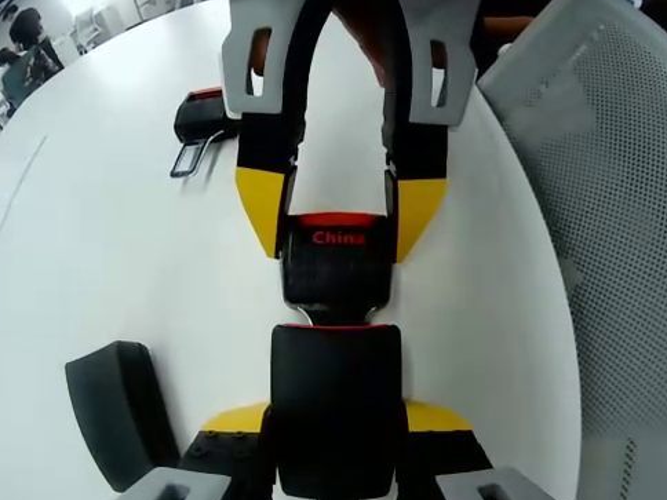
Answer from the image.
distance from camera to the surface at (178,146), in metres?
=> About 0.188 m
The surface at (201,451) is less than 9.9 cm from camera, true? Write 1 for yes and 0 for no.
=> 1
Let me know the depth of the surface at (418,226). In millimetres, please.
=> About 126 mm
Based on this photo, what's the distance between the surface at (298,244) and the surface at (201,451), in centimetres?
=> About 9.0 cm
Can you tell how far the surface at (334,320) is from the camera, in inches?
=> About 4.9 in
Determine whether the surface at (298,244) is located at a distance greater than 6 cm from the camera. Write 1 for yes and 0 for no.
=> 1
